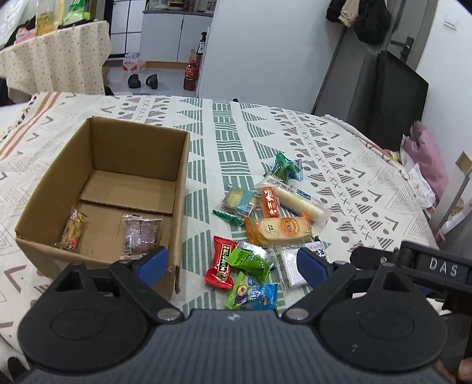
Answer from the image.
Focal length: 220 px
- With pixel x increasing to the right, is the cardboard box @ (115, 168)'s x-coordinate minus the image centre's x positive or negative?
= negative
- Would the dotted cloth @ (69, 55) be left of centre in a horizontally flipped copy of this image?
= no
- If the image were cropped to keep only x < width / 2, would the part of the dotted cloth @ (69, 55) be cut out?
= no
